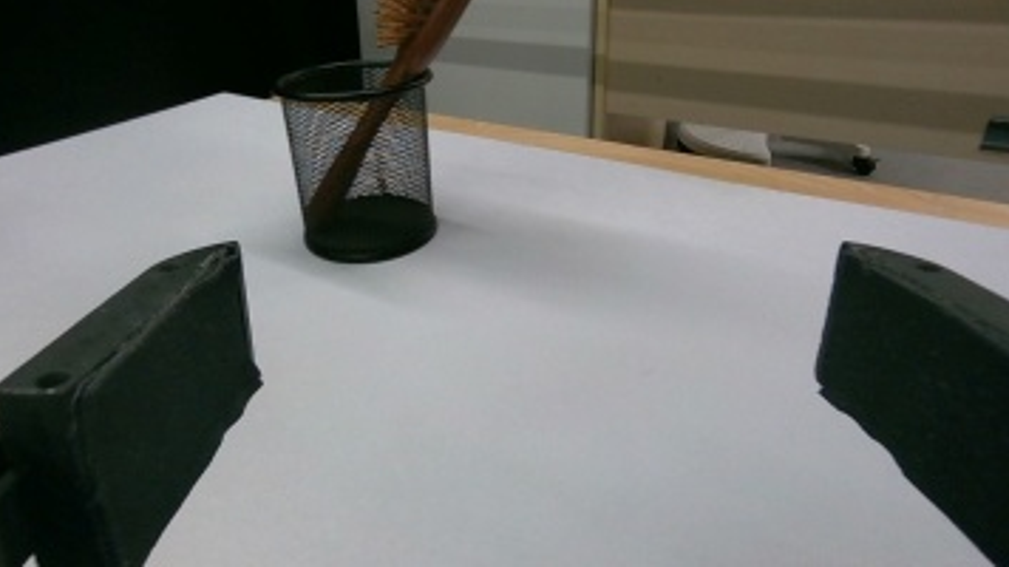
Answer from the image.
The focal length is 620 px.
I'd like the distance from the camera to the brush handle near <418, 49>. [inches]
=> 12.3 in
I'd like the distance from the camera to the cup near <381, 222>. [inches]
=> 13.8 in
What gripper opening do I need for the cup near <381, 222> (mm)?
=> 77 mm
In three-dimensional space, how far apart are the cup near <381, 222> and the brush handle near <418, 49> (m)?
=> 0.098 m
